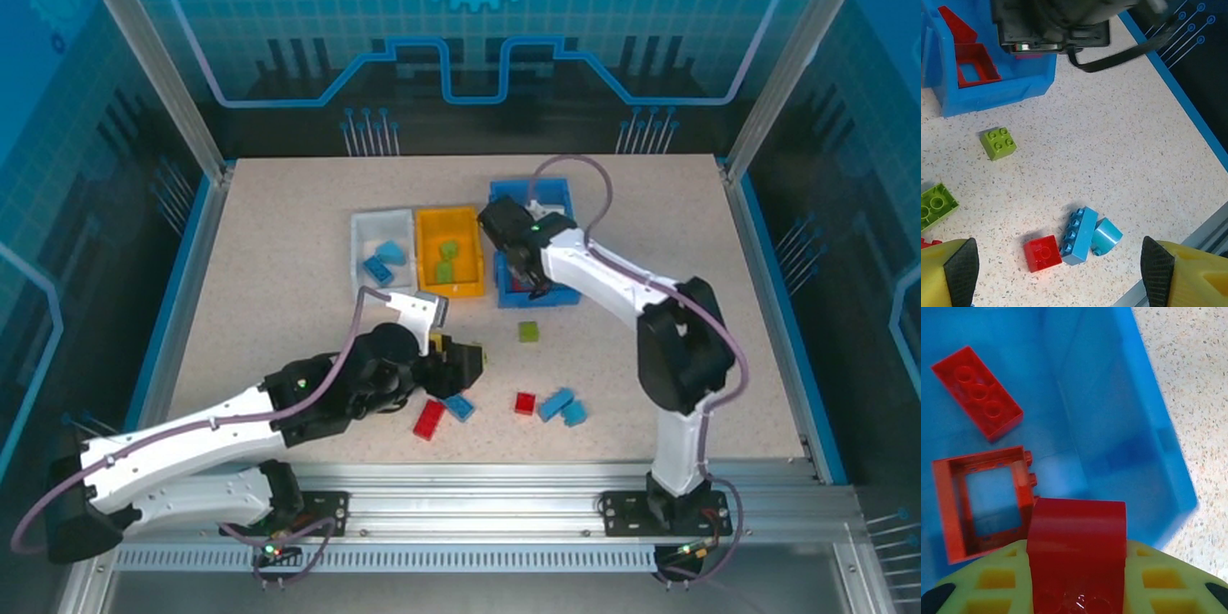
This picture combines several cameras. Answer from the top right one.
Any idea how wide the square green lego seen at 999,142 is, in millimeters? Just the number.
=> 36
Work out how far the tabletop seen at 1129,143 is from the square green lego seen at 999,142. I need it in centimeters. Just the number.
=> 24.1
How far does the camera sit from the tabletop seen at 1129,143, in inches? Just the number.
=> 19.2
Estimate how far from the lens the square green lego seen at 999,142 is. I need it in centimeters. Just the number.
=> 35.0
